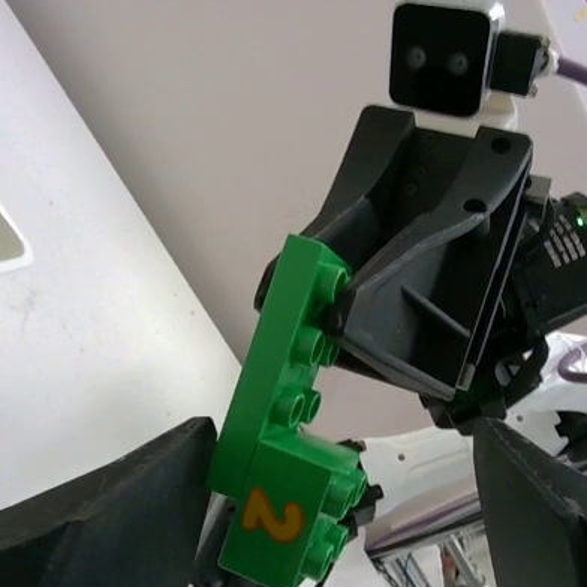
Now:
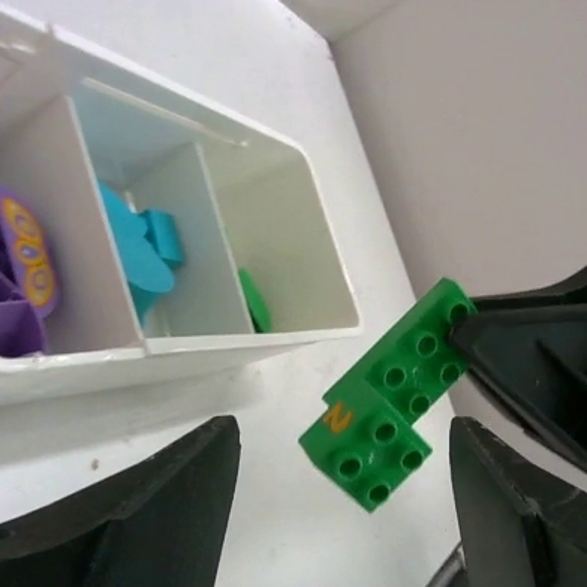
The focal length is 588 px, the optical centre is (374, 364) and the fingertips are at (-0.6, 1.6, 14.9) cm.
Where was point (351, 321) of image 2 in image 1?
[16, 250]
